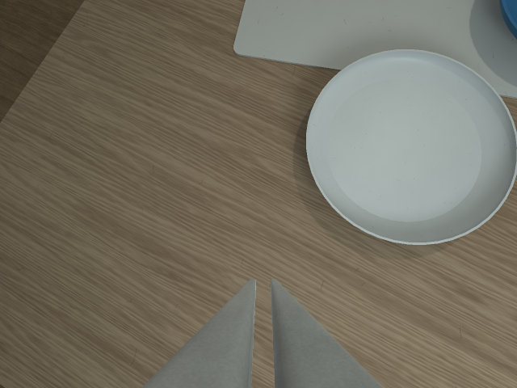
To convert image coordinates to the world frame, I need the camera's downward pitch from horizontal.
78°
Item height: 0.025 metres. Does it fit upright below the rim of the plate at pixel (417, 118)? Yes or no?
No
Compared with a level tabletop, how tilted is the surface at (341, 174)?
0°
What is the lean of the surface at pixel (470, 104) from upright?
67°
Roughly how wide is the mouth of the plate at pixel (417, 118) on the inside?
0.183 metres
